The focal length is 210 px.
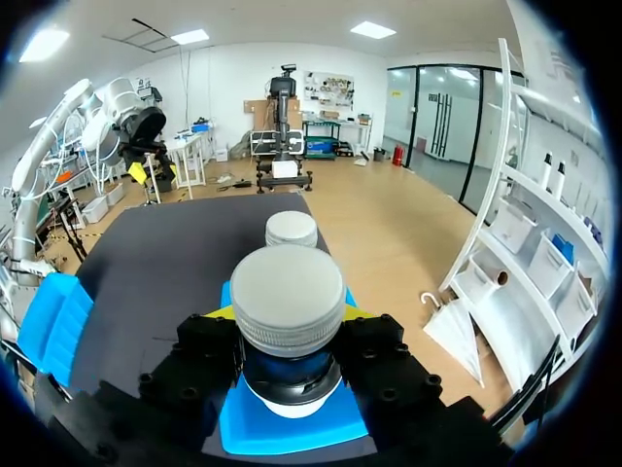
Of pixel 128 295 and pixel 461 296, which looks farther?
pixel 461 296

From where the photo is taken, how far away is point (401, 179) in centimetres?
310.0

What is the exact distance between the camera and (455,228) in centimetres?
195.0

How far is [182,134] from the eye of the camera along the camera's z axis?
6.619 feet

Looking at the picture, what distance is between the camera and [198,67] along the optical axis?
8.952 feet

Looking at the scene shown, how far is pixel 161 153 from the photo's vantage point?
0.368 meters

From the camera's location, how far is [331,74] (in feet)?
10.951

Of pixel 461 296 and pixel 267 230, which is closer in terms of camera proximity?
pixel 267 230

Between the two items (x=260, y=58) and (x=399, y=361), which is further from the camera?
(x=260, y=58)

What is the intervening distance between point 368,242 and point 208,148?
11.116 feet

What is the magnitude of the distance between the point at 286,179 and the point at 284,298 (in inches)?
95.93

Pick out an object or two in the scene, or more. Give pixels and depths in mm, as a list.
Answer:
- cap (289, 297): 72 mm

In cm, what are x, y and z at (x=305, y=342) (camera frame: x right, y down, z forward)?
(0.2, 4.3, 6.8)

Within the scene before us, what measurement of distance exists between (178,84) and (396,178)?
4.520 m

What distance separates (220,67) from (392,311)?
178.94 inches

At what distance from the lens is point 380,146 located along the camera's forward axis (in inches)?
172.32

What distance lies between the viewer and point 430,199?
253.7 centimetres

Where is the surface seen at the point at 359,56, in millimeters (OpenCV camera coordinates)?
(1264, -3655, 3126)
